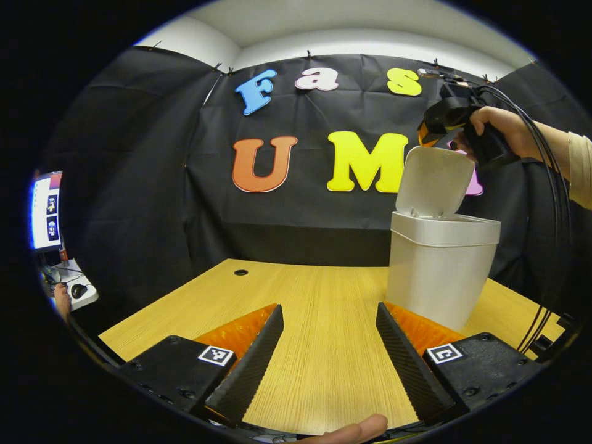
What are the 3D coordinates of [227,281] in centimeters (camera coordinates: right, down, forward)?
(-21.6, 20.2, 55.7)

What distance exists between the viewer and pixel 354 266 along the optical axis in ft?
2.31

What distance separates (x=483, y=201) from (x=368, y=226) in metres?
0.57

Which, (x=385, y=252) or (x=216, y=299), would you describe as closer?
(x=216, y=299)

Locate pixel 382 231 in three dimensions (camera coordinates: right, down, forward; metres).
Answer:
(0.316, 0.039, 0.670)

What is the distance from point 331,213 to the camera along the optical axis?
719mm

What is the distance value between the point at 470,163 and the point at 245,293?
2.190ft

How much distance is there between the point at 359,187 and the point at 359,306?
0.49m

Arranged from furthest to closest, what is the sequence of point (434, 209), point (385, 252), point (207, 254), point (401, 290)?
point (207, 254) → point (385, 252) → point (434, 209) → point (401, 290)

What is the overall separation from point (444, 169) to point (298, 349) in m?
0.50

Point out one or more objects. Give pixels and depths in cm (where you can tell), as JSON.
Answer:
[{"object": "wooden table", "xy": [310, 295], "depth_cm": 48.5}, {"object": "white garbage bin", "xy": [443, 271], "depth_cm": 22.8}, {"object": "mouse", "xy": [79, 289]}, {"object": "monitor", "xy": [48, 209]}]

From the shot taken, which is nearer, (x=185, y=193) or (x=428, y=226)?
(x=428, y=226)

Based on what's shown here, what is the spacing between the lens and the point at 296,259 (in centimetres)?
75.7

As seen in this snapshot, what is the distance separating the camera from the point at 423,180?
0.35 m

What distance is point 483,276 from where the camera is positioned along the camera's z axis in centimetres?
21.2

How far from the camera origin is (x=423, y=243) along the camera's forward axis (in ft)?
0.78

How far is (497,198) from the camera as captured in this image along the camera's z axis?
1.757ft

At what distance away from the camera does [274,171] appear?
30.91 inches
